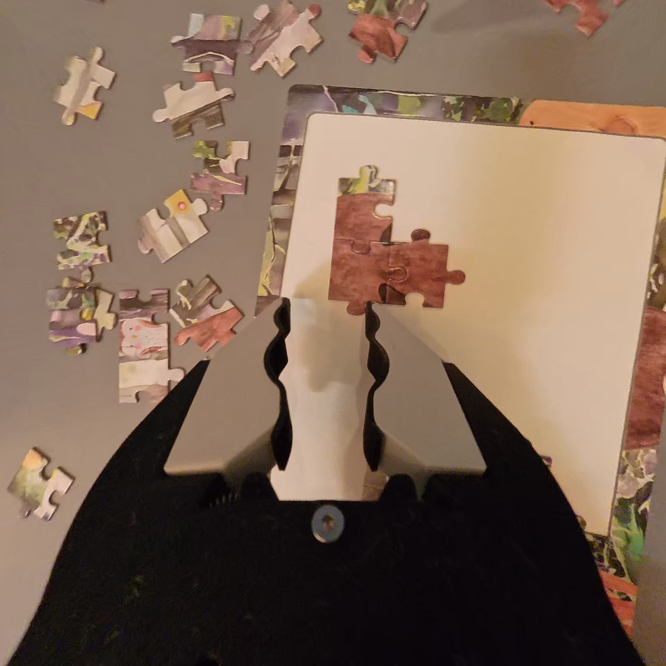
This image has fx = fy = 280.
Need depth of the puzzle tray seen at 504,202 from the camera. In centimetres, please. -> It's about 14.9 centimetres away.
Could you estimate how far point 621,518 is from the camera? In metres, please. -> Around 0.141 metres.
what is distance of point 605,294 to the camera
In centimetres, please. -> Close to 14.3 centimetres.
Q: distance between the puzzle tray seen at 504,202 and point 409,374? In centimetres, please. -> My estimate is 12.3 centimetres.
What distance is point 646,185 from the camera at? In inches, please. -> Roughly 5.6 inches.
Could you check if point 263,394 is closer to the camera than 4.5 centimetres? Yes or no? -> No
